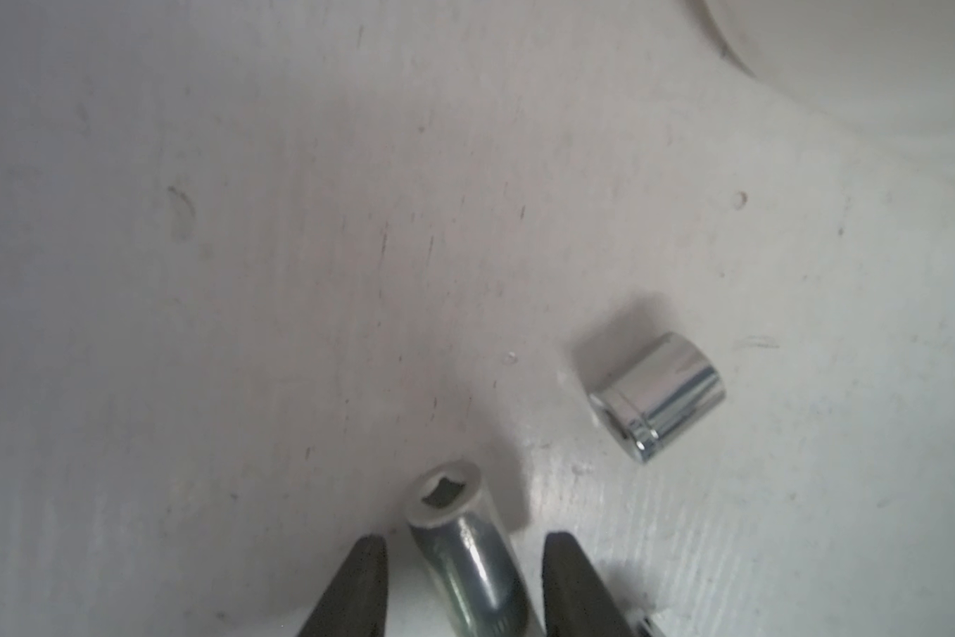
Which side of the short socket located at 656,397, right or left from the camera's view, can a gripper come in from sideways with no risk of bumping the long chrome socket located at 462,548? right
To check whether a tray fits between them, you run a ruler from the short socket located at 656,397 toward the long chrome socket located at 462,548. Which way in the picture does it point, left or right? left
